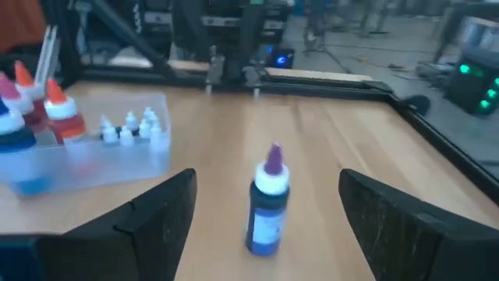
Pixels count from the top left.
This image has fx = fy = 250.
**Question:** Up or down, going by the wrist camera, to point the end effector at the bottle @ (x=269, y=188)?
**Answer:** down

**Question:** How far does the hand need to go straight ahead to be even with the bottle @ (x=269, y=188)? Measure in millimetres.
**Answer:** 87

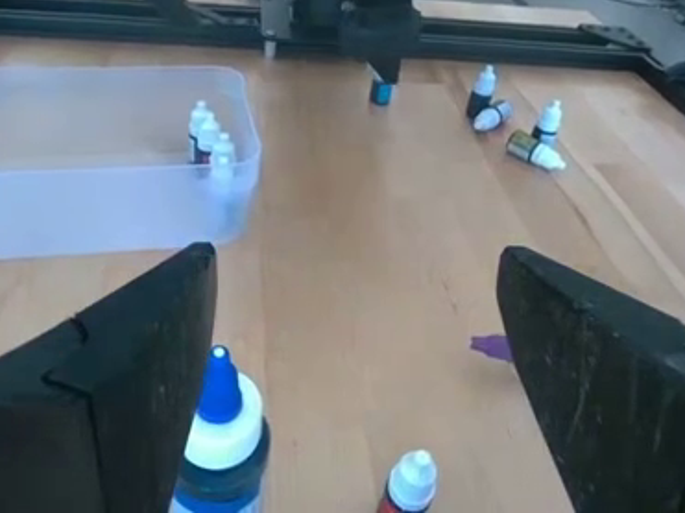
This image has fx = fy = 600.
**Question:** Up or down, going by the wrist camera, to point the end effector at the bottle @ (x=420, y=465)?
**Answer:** down

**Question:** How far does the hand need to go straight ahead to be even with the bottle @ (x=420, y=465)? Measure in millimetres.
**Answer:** 79

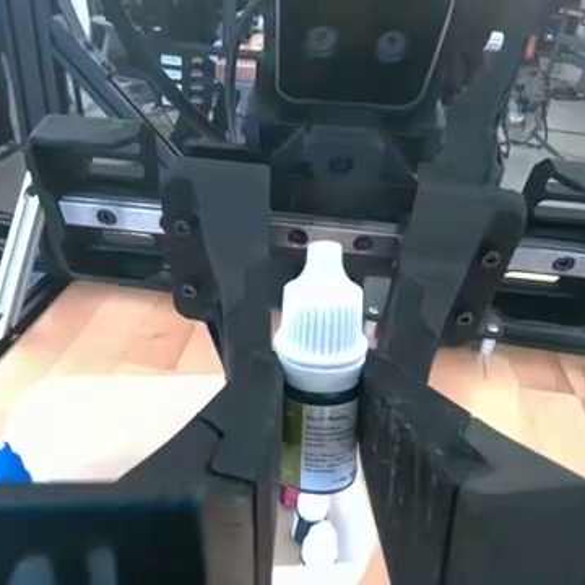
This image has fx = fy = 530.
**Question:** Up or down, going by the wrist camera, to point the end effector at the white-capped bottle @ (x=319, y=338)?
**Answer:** up

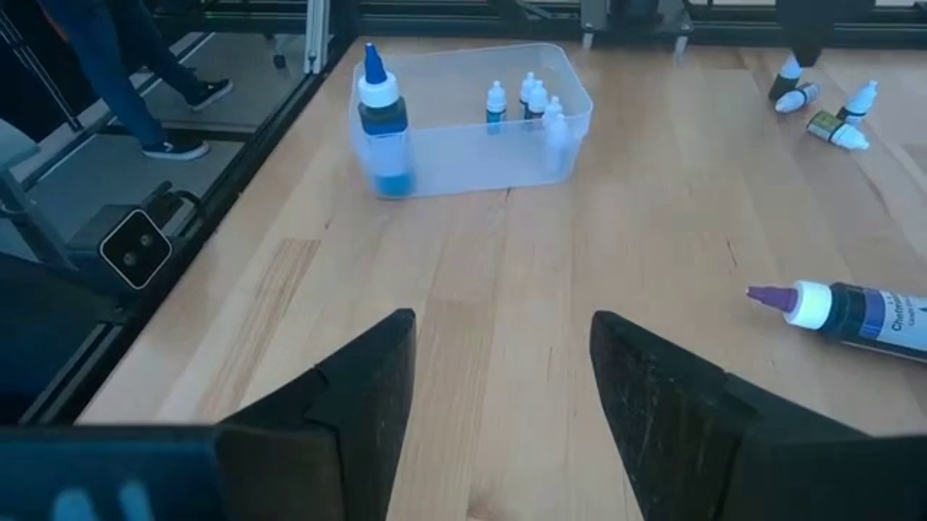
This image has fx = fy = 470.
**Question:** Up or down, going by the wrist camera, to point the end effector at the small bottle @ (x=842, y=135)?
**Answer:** up

